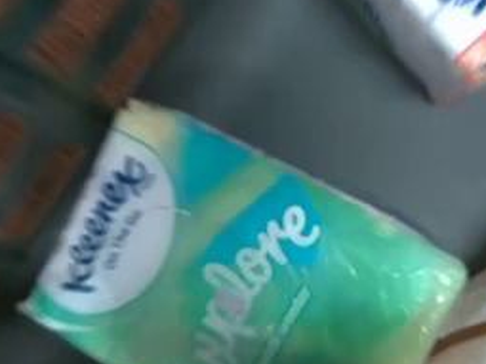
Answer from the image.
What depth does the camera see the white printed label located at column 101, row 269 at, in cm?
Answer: That's 13.0 cm.
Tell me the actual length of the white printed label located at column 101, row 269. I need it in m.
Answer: Roughly 0.036 m.
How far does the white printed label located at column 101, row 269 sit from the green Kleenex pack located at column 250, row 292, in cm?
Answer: roughly 3.2 cm
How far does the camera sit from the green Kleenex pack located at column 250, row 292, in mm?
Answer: It's 119 mm away.
